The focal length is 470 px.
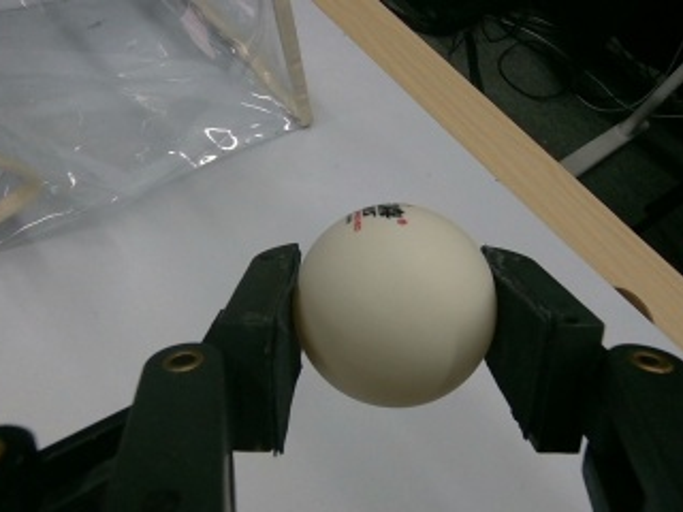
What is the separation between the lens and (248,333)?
7.0 centimetres

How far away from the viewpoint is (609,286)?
0.34 metres

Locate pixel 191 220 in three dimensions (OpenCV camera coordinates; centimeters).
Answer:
(-9.7, -2.3, 30.1)

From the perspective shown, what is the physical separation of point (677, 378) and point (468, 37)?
1739 mm

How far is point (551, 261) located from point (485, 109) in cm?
18.2

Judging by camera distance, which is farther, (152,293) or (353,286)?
(152,293)

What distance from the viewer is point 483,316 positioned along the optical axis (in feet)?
0.27

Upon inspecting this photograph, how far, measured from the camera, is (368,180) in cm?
34.8

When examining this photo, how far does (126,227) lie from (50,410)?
112 millimetres

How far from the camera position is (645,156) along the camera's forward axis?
57.38 inches

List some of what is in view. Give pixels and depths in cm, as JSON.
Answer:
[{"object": "ball", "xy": [393, 306], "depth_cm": 7.7}]

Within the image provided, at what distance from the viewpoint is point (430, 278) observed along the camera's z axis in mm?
78

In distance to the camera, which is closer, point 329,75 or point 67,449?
point 67,449

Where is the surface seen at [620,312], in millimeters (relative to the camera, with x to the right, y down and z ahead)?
(202, 41, 331)

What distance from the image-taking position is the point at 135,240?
0.29 metres

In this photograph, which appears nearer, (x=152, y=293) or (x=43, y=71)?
(x=152, y=293)

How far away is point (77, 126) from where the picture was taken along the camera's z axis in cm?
31.9

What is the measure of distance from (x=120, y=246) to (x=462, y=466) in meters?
0.24
